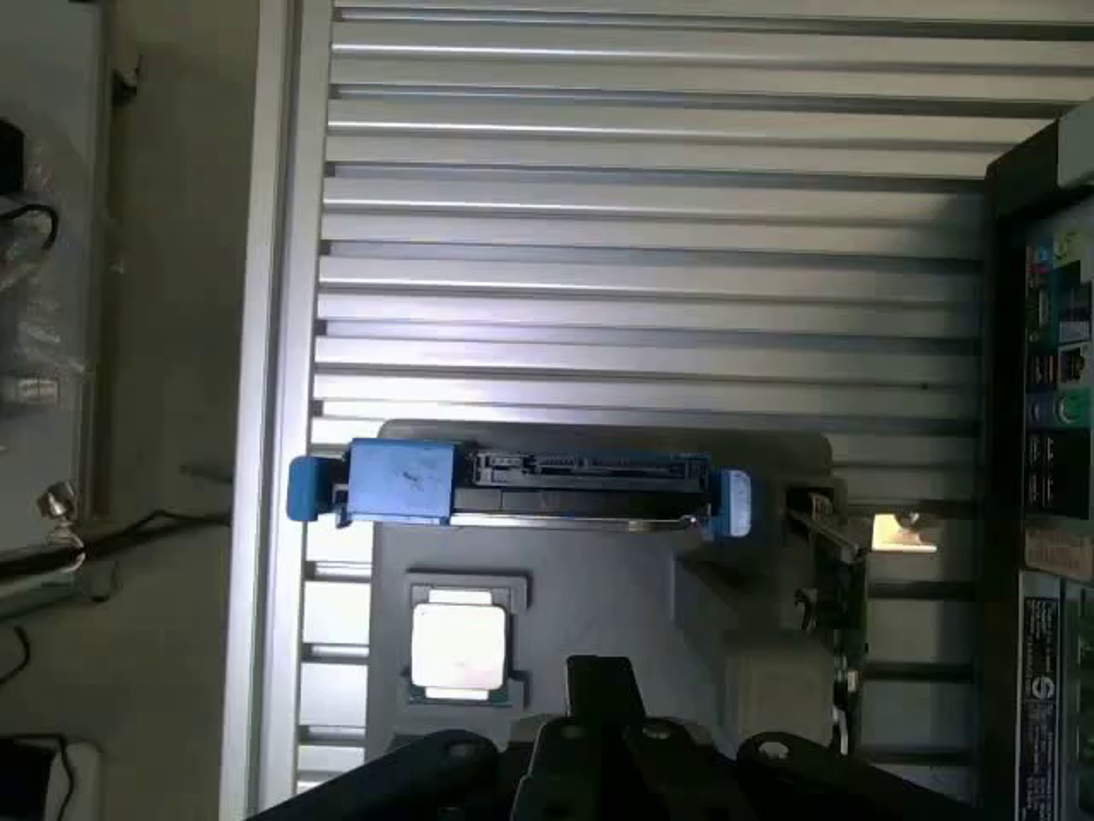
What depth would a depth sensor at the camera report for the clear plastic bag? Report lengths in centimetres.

About 108cm

